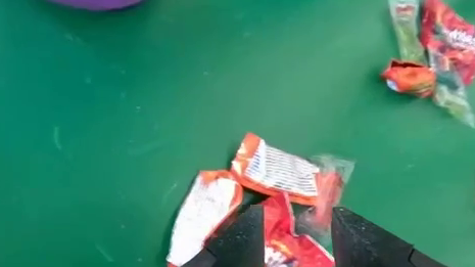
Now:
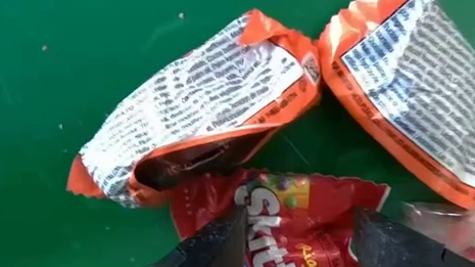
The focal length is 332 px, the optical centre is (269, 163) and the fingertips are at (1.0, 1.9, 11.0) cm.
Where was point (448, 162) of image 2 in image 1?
[298, 190]
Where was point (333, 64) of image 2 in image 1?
[242, 177]
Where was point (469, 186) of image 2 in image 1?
[309, 196]
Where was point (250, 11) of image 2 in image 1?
[200, 172]
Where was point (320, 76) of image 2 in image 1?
[239, 182]
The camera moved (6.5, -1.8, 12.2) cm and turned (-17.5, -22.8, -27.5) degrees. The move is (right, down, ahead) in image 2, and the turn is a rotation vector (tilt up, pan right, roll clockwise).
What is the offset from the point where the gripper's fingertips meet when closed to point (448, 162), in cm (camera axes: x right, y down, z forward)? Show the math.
Same point in image 1: (298, 190)
Lens distortion: small
With the camera's turn undone = (298, 190) rotated by (17.5, 22.8, 27.5) degrees = (448, 134)
Disparity in y = 134 - 162 = -28 px
Pixels from centre = 134 - 163 = -29 px
Depth = (focal length * move down - pixels from centre * move ahead) / disparity = (332 * (-1.8) - (-29) * 12.2) / (-28) = (-597.6 - (-353.8)) / (-28) = -243.8 / (-28) = 8.7 cm
Right of the camera = (x - centre x) * depth / focal length = (448 - 269) * 8.7 / 332 = 4.7 cm
Down from the camera = (y - centre y) * depth / focal length = (162 - 163) * 8.7 / 332 = 0.0 cm
From the fingertips = (right, down, depth) - fingertips = (4.7, 0.0, 8.7) - (1.0, 1.9, 11.0) = (3.7, -1.9, -2.3) cm
Would closing now pinch that exact spot? no
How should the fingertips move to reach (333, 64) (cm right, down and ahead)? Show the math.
Same point in image 1: (242, 177)
Lens distortion: small
With the camera's turn undone = (242, 177) rotated by (17.5, 22.8, 27.5) degrees = (397, 93)
Disparity in x = 397 - 333 = 64 px
Pixels from centre = 397 - 269 = 128 px
Depth = (focal length * move right - pixels from centre * move ahead) / disparity = (332 * 6.5 - 128 * 12.2) / 64 = (2158 - 1561.6) / 64 = 596.4 / 64 = 9.3 cm
Right of the camera = (x - centre x) * depth / focal length = (333 - 269) * 9.3 / 332 = 1.8 cm
Down from the camera = (y - centre y) * depth / focal length = (64 - 163) * 9.3 / 332 = -2.8 cm
From the fingertips = (right, down, depth) - fingertips = (1.8, -2.8, 9.3) - (1.0, 1.9, 11.0) = (0.8, -4.7, -1.7) cm
Would closing now pinch that exact spot? no
